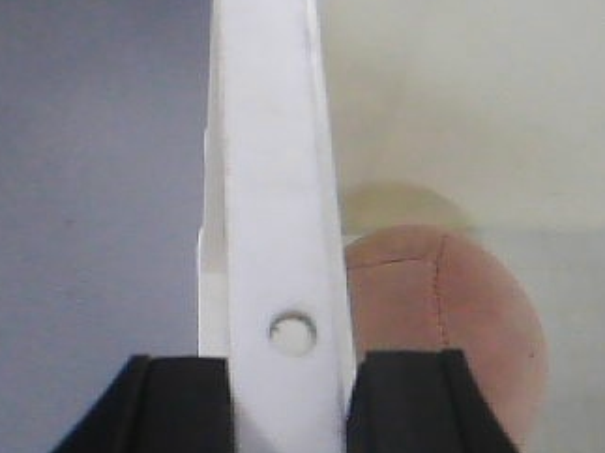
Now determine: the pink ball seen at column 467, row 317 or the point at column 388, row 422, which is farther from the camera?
Farther: the pink ball seen at column 467, row 317
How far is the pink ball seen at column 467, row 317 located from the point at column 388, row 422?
Best guess: 0.215 metres.
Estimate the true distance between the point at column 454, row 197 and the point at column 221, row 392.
approx 0.276 metres
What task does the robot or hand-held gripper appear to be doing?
It seems to be reaching down over the edge of a white panel, perhaps to grip it, though the exact task isn't clear.
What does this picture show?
A close-up view past two dark gripper jaws shows a white strip with a round spot on it, a stitched pinkish ball on a pale surface to the right, and a plain grey-blue area to the left.
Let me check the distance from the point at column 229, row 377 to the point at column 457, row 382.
It's about 0.025 metres.
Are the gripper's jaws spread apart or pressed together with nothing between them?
The dark jaws are spread apart, with a white strip between them.
